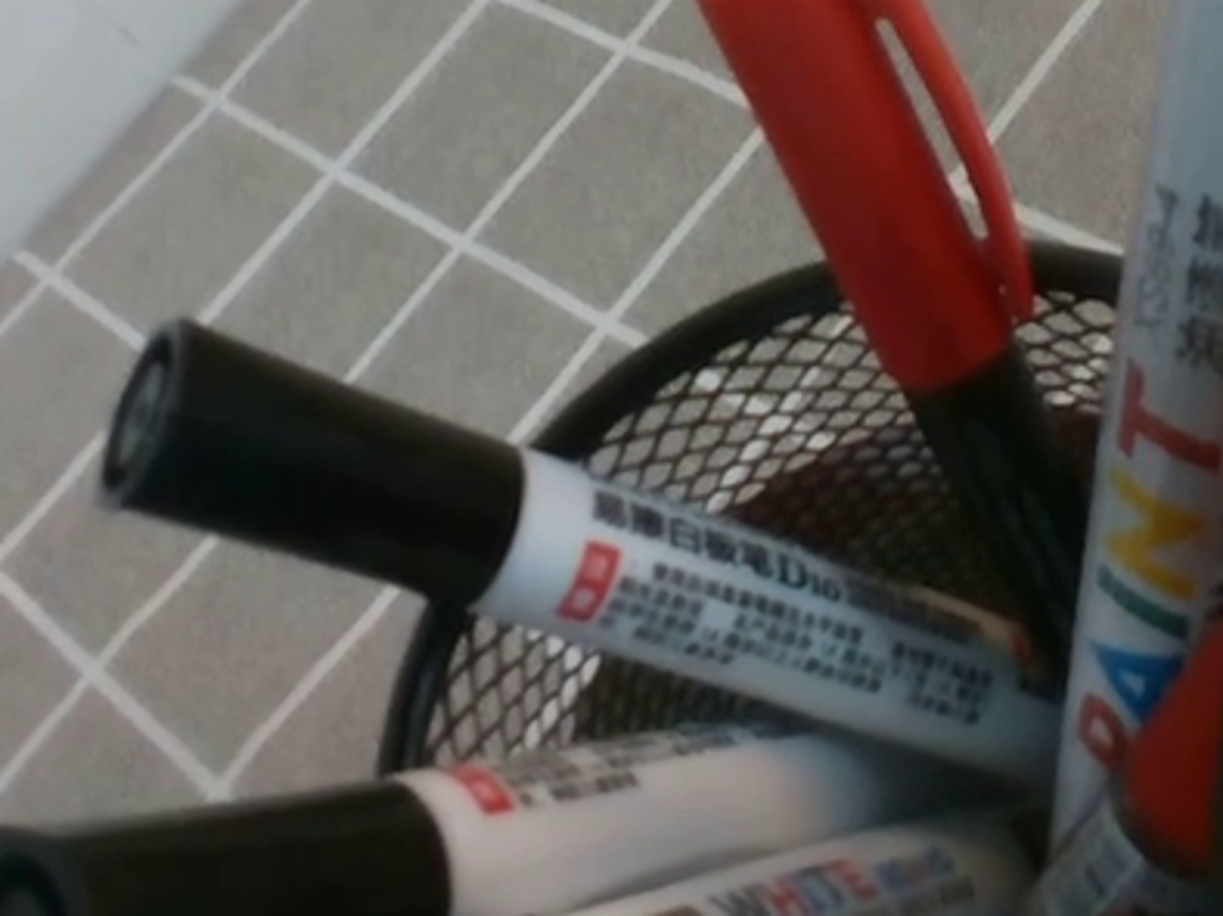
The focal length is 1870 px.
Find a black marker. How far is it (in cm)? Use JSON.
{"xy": [252, 448], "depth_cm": 13.6}
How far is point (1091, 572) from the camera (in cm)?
14.4
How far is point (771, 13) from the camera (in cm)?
14.2
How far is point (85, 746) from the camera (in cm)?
30.7
